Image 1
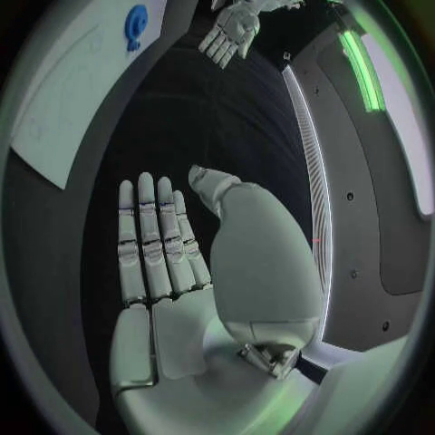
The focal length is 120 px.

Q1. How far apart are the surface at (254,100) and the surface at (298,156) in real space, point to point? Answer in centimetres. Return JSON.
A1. {"estimate_cm": 78.4}

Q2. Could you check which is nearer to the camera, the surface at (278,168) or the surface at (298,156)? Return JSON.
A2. {"estimate": "surface at (278,168)"}

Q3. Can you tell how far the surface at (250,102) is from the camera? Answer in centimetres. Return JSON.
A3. {"estimate_cm": 95.3}

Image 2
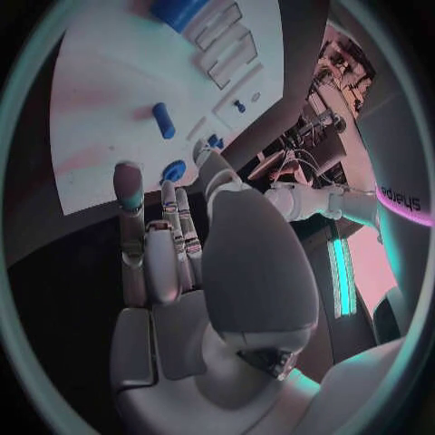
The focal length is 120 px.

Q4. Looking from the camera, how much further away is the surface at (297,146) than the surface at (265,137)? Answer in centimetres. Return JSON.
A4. {"estimate_cm": 15.9}

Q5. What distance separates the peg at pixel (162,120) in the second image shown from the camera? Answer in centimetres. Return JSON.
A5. {"estimate_cm": 11.3}

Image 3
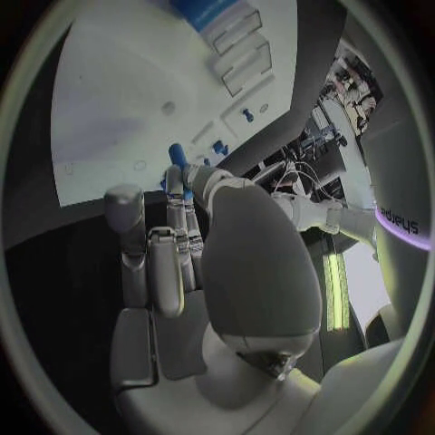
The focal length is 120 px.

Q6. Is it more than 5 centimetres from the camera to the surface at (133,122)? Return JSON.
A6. {"estimate": true}

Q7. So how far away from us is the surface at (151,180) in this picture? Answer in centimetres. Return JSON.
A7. {"estimate_cm": 24.6}

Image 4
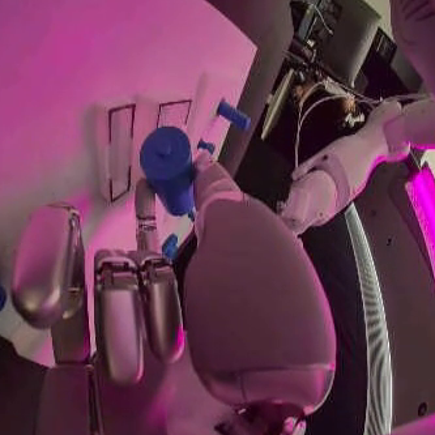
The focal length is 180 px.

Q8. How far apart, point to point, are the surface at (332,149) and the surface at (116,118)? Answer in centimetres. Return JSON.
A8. {"estimate_cm": 41.4}

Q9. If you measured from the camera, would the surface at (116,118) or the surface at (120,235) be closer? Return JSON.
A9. {"estimate": "surface at (116,118)"}

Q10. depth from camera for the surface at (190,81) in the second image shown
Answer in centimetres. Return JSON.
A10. {"estimate_cm": 11.7}

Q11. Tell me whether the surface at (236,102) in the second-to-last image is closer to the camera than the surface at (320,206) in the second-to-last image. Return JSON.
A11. {"estimate": true}

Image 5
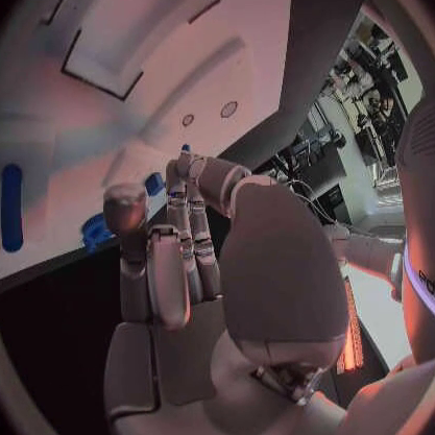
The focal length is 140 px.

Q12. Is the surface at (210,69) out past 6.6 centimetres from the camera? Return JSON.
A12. {"estimate": true}

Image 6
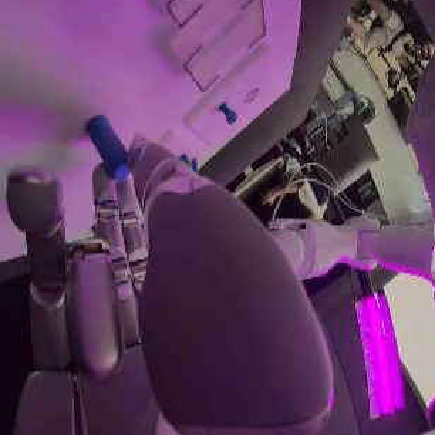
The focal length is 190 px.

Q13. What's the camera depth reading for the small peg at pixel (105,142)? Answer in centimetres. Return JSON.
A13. {"estimate_cm": 10.3}

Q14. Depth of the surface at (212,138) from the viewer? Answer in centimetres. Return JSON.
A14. {"estimate_cm": 27.6}

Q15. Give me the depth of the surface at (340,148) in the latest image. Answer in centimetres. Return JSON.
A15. {"estimate_cm": 131.1}

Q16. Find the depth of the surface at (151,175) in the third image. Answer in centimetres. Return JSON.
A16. {"estimate_cm": 23.4}

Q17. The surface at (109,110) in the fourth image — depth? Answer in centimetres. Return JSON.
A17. {"estimate_cm": 7.4}

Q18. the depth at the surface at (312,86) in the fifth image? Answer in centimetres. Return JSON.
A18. {"estimate_cm": 18.5}

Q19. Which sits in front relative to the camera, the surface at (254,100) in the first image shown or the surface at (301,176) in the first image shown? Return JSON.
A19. {"estimate": "surface at (254,100) in the first image shown"}

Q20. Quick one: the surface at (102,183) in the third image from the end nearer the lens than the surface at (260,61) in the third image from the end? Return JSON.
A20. {"estimate": true}

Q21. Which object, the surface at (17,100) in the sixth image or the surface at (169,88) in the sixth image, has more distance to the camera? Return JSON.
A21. {"estimate": "surface at (169,88) in the sixth image"}

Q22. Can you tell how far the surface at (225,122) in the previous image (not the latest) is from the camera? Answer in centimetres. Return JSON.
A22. {"estimate_cm": 16.4}

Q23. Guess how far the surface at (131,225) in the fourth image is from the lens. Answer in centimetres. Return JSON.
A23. {"estimate_cm": 16.9}

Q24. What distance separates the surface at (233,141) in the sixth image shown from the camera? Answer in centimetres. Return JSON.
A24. {"estimate_cm": 37.1}

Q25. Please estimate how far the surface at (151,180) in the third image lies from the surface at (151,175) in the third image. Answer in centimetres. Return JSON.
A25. {"estimate_cm": 1.5}

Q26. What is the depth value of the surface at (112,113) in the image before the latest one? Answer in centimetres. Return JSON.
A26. {"estimate_cm": 7.4}

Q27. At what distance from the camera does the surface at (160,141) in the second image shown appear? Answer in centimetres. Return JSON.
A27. {"estimate_cm": 17.6}

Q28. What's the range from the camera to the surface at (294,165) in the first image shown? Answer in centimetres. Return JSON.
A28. {"estimate_cm": 118.2}

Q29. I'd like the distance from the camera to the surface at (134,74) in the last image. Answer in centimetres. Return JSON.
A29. {"estimate_cm": 10.9}

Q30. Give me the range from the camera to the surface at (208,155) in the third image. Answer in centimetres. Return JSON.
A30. {"estimate_cm": 28.8}

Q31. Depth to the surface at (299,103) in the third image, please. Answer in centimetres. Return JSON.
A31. {"estimate_cm": 23.8}

